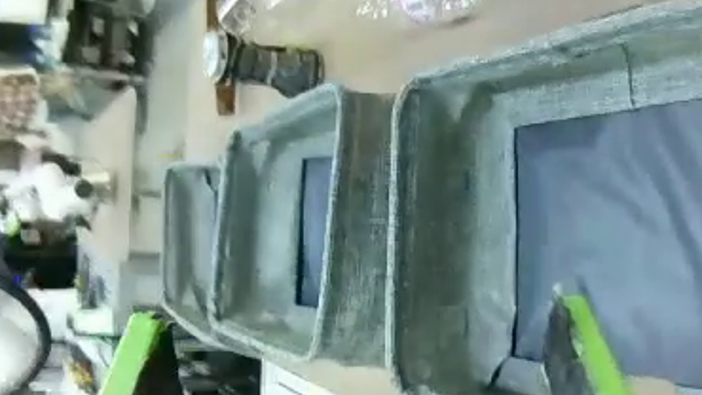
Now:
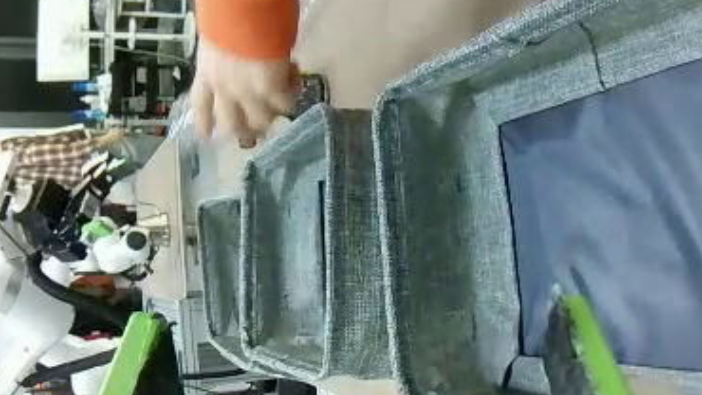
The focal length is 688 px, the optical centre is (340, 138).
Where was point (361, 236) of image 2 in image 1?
[361, 222]
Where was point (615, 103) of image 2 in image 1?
[640, 122]
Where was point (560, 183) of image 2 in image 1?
[574, 192]
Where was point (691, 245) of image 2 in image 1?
out of view
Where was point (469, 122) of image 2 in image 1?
[483, 121]
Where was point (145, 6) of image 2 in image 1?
out of view
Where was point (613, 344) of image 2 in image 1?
[614, 349]
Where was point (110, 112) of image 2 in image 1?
[64, 60]
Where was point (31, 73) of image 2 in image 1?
out of view
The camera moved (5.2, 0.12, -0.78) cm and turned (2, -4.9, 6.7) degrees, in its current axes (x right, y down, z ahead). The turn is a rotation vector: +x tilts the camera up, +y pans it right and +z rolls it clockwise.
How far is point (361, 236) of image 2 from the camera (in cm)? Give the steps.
Same point in image 1: (361, 222)
Lens distortion: small
With the camera's turn undone = (361, 222) rotated by (-2, 4.9, -6.7) degrees = (432, 241)
Parallax in x = 432 - 361 = 71 px
Pixels from centre = 432 - 340 = 92 px
Depth = (focal length × move right - pixels from centre × move ahead) / parallax = (688 × 5.2 - 92 × (-0.78)) / 71 = (3577.6 - (-71.76)) / 71 = 3649.36 / 71 = 51.4 cm
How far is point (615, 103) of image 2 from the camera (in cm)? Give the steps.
Same point in image 1: (640, 122)
Lens distortion: too large to triangulate
Depth by eye ≈ 37.0 cm
